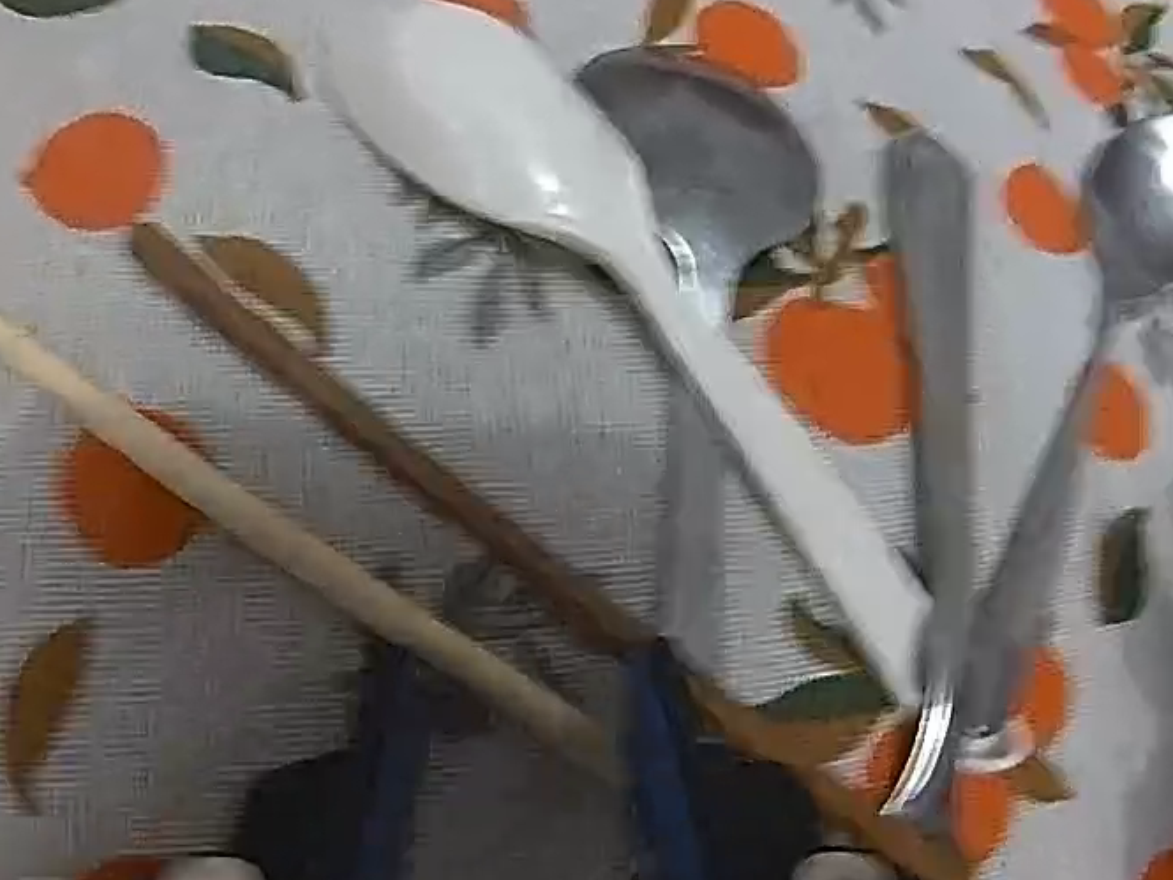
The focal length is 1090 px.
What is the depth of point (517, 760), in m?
0.131
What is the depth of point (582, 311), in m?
0.159
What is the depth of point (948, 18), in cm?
21.1
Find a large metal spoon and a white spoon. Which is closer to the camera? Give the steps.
Large metal spoon: pixel (1149, 182), depth ≈ 18.5 cm
White spoon: pixel (454, 96), depth ≈ 15.2 cm
Comparison: 15.2 < 18.5
Closer to the camera: white spoon
